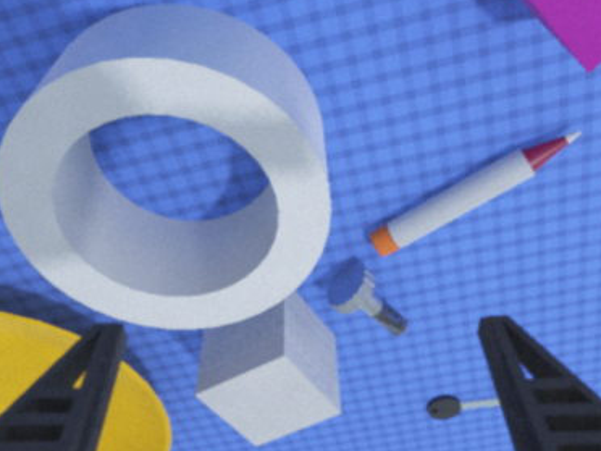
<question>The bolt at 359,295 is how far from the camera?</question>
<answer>266 millimetres</answer>
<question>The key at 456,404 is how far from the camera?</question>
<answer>346 millimetres</answer>
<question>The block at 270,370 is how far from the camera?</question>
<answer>258 millimetres</answer>
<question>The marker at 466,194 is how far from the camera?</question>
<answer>249 millimetres</answer>
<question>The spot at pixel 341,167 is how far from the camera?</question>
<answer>253 millimetres</answer>
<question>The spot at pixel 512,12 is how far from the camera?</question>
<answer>216 millimetres</answer>
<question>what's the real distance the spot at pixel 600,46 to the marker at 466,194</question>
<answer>86 millimetres</answer>
